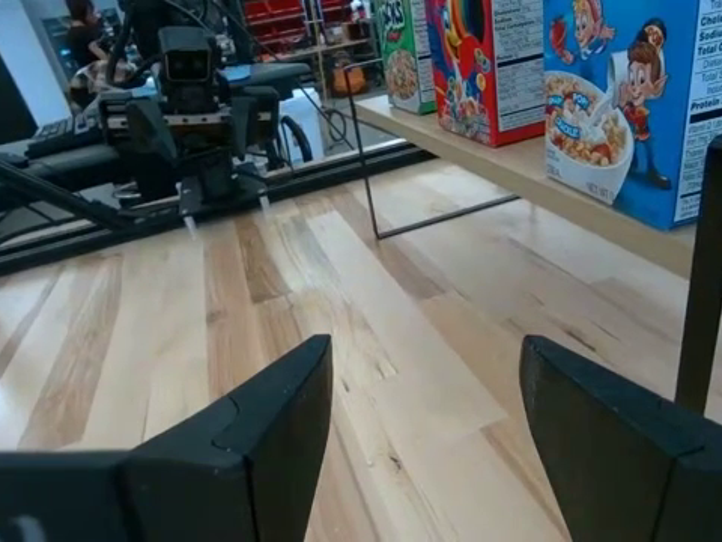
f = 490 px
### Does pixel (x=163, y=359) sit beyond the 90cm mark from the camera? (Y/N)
N

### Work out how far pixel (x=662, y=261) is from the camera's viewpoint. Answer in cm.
15.2cm

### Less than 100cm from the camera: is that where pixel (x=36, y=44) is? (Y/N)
N

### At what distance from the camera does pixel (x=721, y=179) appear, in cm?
12.6cm

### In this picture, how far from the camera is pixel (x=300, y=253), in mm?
521mm

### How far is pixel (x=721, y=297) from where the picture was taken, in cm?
13.7cm

